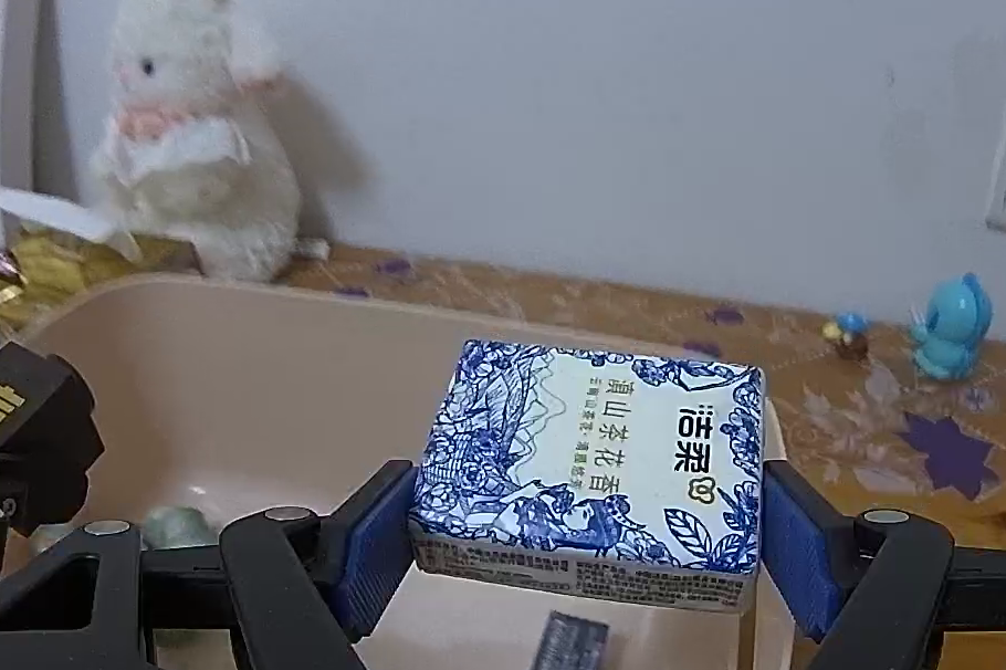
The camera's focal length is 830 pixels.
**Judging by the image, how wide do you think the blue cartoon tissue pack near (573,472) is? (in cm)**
5.6 centimeters

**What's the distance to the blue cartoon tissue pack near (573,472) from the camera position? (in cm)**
13.3 centimeters

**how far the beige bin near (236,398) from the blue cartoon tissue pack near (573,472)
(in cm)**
27.6 centimeters

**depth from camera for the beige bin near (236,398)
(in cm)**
35.7 centimeters

